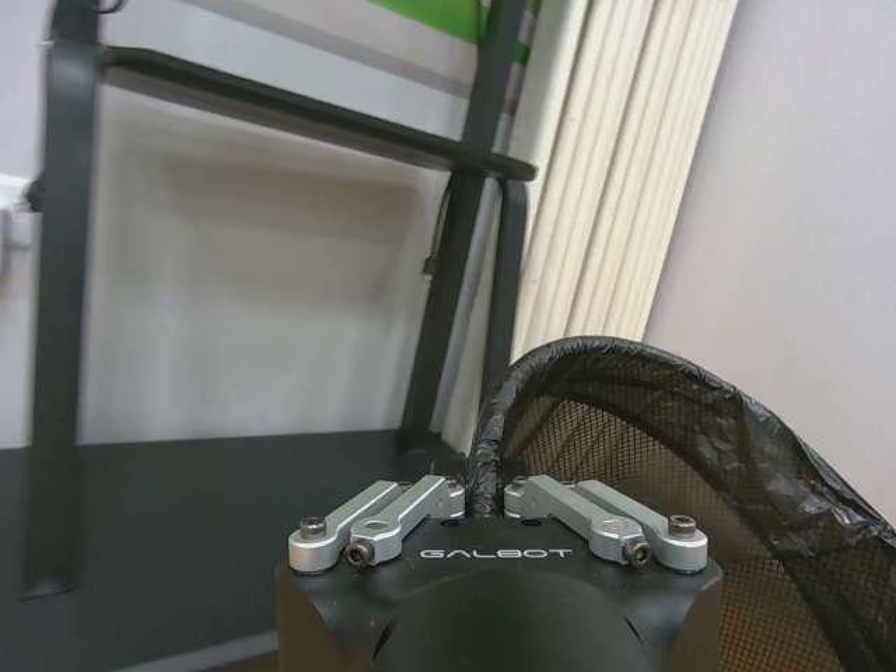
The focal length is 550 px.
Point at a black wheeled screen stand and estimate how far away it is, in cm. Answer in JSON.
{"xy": [76, 55], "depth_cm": 48.5}
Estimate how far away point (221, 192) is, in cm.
79.5
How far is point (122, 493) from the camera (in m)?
0.685
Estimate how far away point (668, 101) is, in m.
0.970
